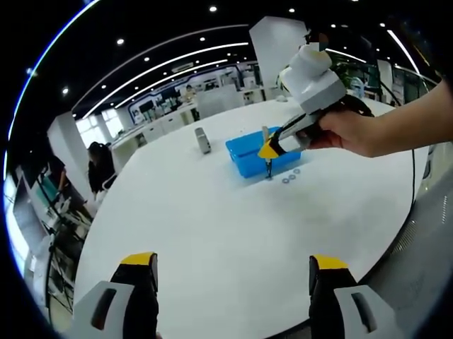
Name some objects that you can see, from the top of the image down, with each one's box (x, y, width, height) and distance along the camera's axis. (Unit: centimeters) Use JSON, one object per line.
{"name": "computer monitor", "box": [161, 87, 19, 14], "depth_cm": 412.6}
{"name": "computer monitor", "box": [139, 100, 15, 13], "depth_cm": 395.4}
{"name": "blue plastic bin", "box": [226, 127, 75, 51], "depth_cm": 41.1}

